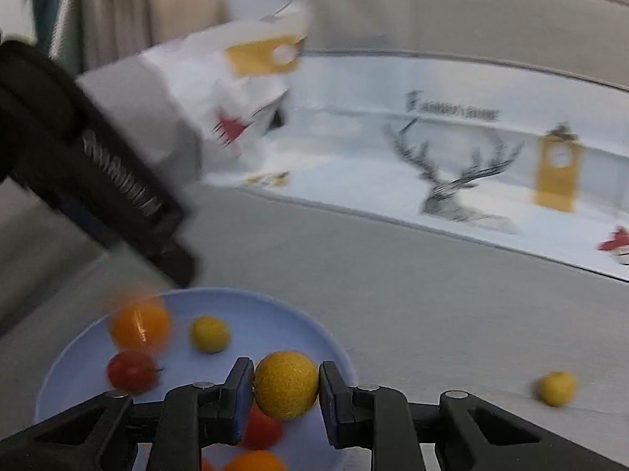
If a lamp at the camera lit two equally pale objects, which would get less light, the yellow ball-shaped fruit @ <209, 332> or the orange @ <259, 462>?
the yellow ball-shaped fruit
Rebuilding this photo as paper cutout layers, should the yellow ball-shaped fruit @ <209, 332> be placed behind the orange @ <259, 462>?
yes
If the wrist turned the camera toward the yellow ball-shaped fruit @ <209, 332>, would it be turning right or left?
left
